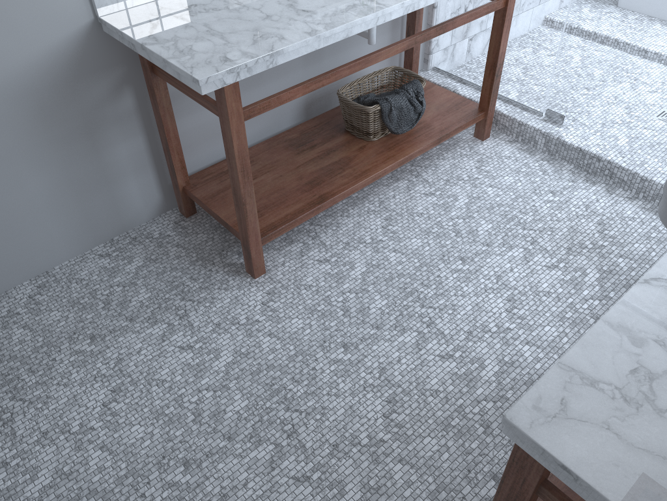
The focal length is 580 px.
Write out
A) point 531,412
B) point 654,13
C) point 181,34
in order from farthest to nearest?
point 654,13 > point 181,34 > point 531,412

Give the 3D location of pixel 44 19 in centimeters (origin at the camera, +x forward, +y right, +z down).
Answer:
(183, -92, -73)

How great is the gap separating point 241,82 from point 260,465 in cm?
157

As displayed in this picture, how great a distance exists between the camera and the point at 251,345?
79.1 inches

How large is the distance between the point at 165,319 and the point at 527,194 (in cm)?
164

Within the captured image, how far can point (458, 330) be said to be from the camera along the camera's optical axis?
204 centimetres

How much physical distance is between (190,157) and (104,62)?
561 millimetres

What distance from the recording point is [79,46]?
6.39ft

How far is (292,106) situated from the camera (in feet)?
9.00

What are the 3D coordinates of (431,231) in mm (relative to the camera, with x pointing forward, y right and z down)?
(2419, 411, -78)

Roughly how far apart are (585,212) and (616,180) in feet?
0.89

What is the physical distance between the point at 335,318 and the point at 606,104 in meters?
3.26

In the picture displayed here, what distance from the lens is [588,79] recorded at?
14.8 ft

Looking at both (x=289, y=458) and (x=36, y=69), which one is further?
(x=36, y=69)

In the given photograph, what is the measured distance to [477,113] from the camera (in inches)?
110

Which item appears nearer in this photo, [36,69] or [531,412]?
[531,412]

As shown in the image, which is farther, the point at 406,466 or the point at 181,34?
the point at 181,34

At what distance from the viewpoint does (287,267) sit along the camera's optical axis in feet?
7.50

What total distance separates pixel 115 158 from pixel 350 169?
0.95m

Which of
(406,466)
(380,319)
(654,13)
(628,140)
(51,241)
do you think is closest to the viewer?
(406,466)

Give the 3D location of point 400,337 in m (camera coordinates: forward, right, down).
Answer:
(2.02, 0.24, 0.30)

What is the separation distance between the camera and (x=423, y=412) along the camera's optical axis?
5.92 feet

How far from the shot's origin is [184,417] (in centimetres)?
181
